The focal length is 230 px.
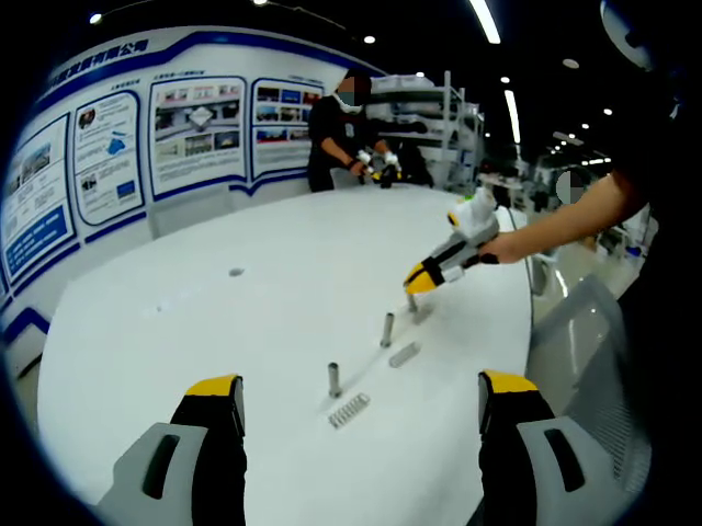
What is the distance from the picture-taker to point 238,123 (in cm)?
166.7

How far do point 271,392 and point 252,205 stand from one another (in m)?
2.293

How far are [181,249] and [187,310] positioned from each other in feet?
1.247

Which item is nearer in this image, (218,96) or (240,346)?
(240,346)

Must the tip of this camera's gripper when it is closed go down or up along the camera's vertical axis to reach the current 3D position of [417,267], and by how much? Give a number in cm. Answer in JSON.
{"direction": "up", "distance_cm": 5.9}

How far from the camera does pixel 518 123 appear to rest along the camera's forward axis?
3.427m

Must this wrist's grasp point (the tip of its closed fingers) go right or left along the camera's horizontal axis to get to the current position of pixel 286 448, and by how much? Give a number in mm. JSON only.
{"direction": "left", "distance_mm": 79}

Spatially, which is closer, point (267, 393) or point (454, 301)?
point (267, 393)

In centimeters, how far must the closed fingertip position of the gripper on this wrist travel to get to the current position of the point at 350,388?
17.6

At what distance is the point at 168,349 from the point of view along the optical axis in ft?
0.899

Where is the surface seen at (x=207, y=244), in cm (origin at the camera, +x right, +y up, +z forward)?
(-48.3, 7.6, 63.7)

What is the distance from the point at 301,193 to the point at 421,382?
8.728 ft

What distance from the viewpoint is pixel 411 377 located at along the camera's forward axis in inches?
11.02

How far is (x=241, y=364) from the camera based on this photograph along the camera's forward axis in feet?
0.921

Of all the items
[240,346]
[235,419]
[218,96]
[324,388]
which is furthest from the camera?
[218,96]

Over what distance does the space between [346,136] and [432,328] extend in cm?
141.5

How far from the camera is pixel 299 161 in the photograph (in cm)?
240.8

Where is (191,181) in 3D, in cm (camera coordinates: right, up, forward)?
(-145.3, 76.2, 154.9)

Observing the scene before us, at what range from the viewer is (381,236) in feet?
2.359

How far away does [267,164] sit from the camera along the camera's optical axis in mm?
2107

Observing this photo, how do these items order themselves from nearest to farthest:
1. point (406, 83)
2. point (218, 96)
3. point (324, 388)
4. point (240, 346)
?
point (324, 388) < point (240, 346) < point (218, 96) < point (406, 83)

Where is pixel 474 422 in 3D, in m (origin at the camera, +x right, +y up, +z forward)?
(0.141, -0.187, 0.210)

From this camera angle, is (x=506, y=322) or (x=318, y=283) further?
(x=318, y=283)

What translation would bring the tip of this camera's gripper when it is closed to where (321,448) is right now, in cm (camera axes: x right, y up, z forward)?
(-4.1, -13.3, 7.5)

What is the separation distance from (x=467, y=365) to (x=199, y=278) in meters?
0.579

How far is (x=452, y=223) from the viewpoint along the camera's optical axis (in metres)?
0.334

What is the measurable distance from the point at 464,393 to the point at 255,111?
252.6 cm
